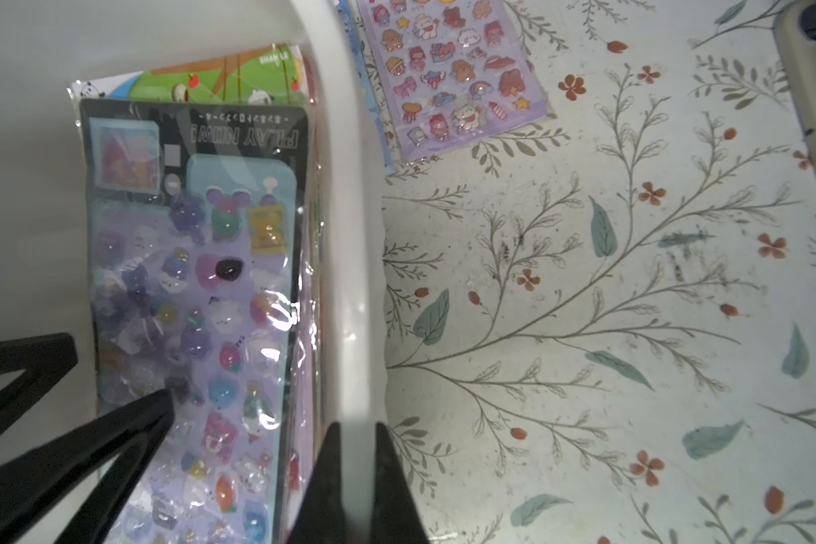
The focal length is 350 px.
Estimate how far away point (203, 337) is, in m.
0.116
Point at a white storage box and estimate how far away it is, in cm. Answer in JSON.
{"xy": [33, 17], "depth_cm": 10.9}
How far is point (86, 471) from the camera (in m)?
0.086
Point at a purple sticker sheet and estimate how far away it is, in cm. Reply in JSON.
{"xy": [457, 77], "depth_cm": 24.0}
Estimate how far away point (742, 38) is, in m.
0.219
